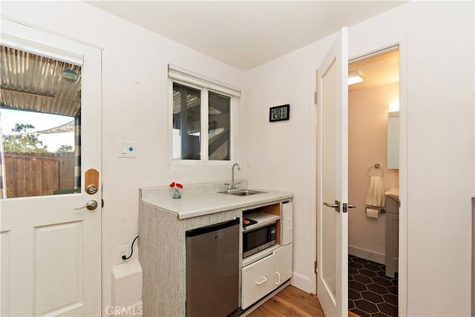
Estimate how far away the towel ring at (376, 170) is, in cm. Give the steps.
Endpoints: (367, 171), (383, 171)
True size ≈ 22.4 cm
Size in pixels = 383 − 367 = 16 px
Focal length ≈ 210 px
Distance = focal length × true size ÷ size in pixels = 210 × 22.4 ÷ 16 = 294.0 cm
